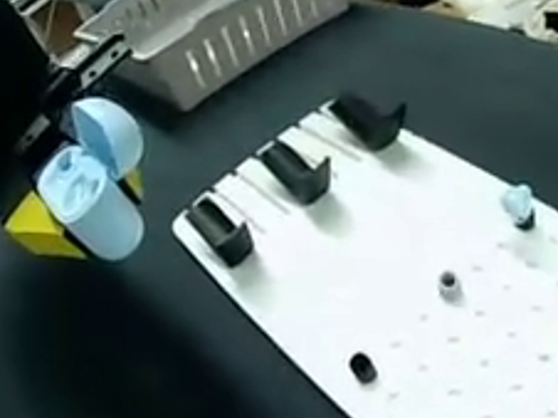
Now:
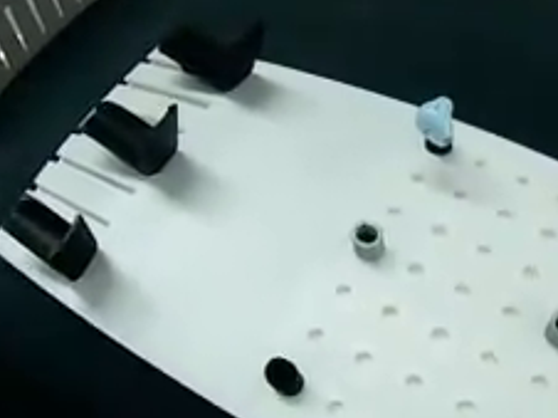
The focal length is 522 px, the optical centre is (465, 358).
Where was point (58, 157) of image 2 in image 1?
[236, 172]
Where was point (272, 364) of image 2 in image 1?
[356, 357]
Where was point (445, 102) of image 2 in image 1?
[525, 190]
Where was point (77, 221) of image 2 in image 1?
[242, 225]
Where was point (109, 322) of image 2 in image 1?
[248, 301]
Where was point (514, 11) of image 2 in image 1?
out of view
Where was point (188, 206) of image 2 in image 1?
[327, 232]
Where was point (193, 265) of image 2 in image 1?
[321, 277]
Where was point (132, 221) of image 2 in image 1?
[283, 234]
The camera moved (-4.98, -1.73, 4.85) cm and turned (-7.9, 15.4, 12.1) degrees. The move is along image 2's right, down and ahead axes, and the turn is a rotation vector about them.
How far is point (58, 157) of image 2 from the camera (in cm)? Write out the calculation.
Match in image 1: (236, 172)
Lens distortion: too large to triangulate
Depth ~ 20.6 cm
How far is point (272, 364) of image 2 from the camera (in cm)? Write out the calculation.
Match in image 1: (356, 357)
Lens distortion: too large to triangulate
Depth ~ 16.6 cm
